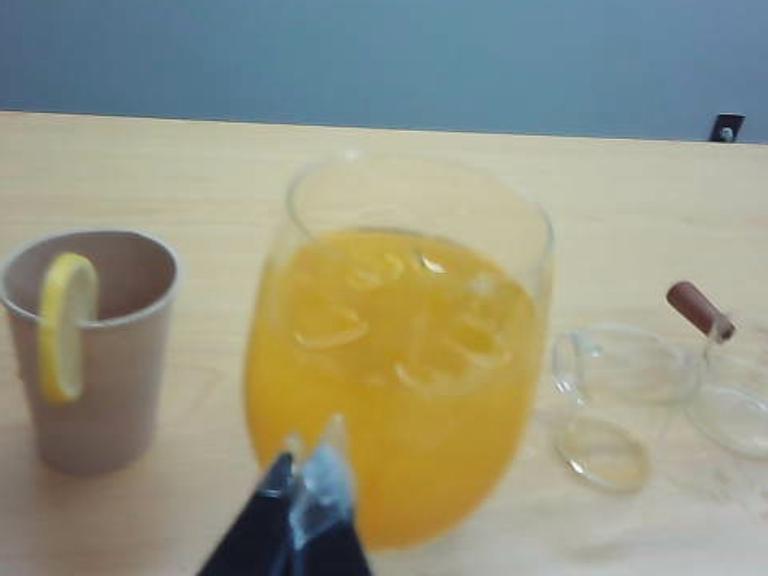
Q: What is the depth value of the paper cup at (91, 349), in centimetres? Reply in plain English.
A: Seen from the camera, the paper cup at (91, 349) lies at a depth of 28.7 cm.
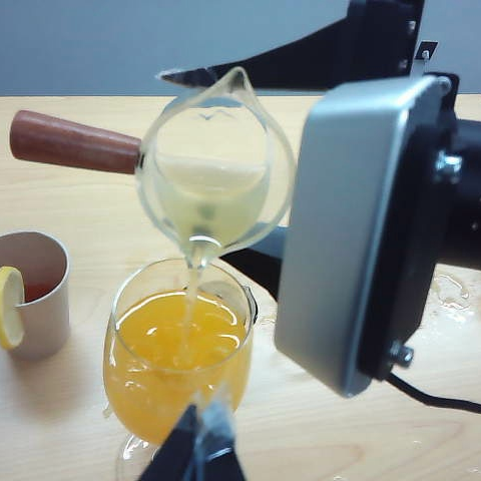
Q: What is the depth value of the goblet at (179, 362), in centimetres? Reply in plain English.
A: Seen from the camera, the goblet at (179, 362) lies at a depth of 21.9 cm.
